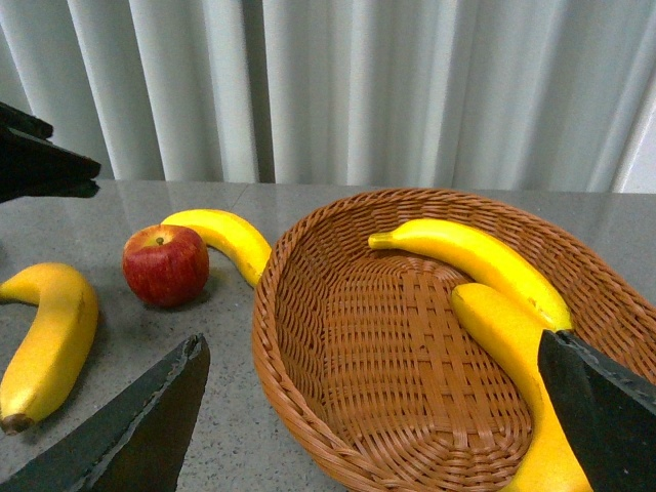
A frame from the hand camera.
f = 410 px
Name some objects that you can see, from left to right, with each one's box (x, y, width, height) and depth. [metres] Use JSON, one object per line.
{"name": "yellow banana", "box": [0, 263, 98, 172], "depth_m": 0.267}
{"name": "red apple", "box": [122, 224, 87, 84], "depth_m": 0.342}
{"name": "yellow banana", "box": [162, 209, 110, 78], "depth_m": 0.417}
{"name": "brown wicker basket", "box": [252, 189, 404, 302], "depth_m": 0.304}
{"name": "yellow banana", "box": [368, 218, 204, 112], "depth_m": 0.355}

